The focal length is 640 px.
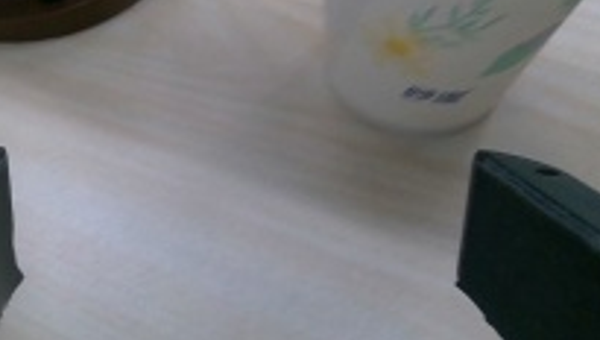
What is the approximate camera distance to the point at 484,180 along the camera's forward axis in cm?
9.9

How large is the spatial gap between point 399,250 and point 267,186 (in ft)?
0.12

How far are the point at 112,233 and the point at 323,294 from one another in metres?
0.06

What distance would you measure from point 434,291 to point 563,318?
7.9cm

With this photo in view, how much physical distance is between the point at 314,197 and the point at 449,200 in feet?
0.12

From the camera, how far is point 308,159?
180 millimetres

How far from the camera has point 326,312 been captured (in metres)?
0.16

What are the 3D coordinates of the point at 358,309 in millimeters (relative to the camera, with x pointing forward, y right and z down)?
(161, 13, 34)

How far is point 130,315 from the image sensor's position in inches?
6.07

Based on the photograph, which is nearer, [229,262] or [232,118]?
[229,262]

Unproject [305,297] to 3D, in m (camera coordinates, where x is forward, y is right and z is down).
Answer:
(0.161, 0.001, 0.031)

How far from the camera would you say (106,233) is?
164 mm

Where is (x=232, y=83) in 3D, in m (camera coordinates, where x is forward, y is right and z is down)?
(0.192, -0.021, -0.026)

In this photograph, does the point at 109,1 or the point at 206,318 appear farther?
the point at 109,1

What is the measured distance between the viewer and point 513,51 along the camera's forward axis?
0.501 feet

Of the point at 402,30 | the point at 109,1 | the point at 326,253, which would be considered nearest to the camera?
the point at 402,30

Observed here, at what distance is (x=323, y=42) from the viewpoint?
0.20 m

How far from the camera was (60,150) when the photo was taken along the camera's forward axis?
0.576ft

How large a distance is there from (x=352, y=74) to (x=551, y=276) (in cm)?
9.5

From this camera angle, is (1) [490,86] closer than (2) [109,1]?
Yes

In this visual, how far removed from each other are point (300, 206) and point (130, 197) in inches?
1.81

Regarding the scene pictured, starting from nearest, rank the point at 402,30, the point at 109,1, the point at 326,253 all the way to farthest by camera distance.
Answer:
the point at 402,30, the point at 326,253, the point at 109,1

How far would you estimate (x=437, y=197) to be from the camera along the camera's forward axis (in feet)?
0.58
